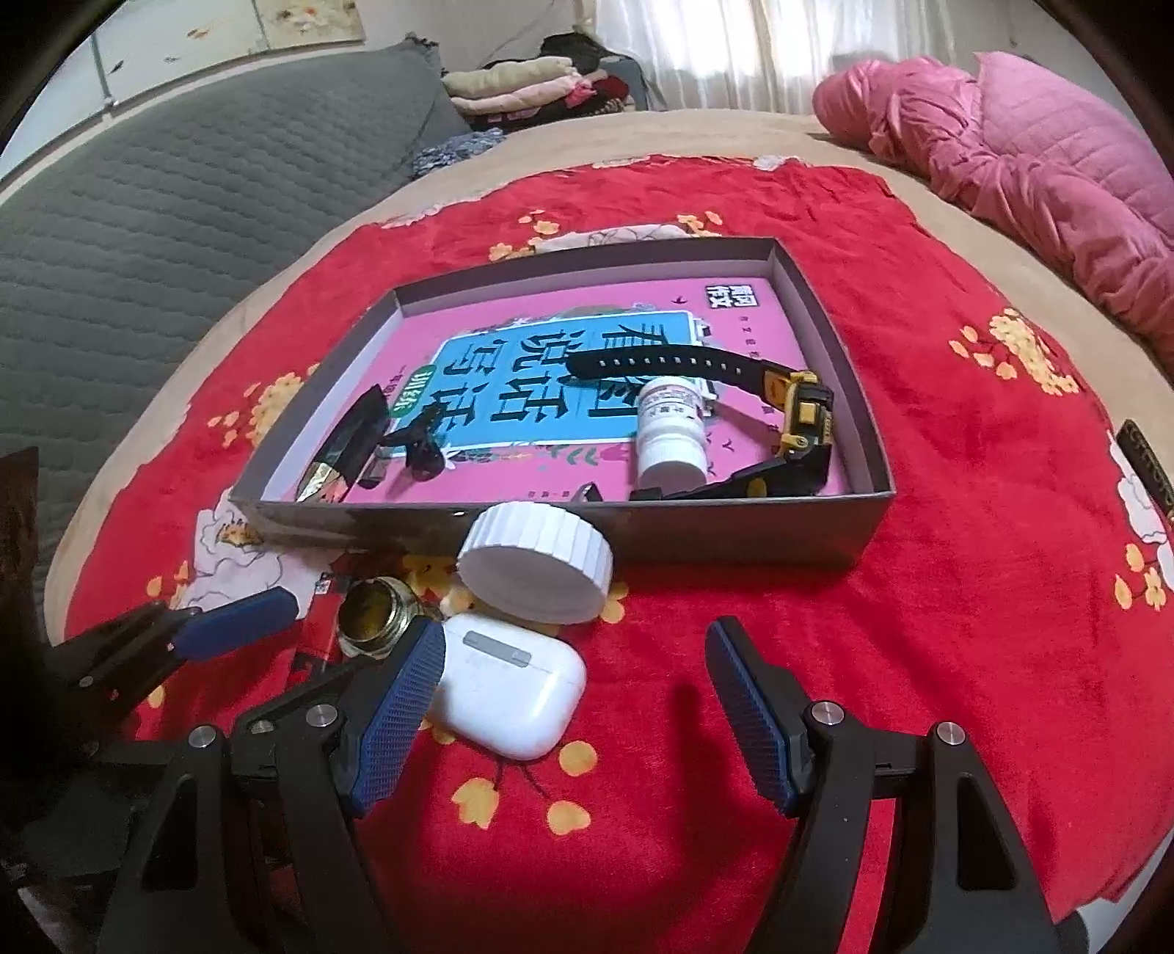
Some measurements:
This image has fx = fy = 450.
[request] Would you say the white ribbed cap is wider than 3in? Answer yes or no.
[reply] No
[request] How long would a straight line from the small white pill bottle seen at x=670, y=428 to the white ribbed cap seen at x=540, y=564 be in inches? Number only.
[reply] 2.7
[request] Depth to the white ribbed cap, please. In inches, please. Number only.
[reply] 5.2
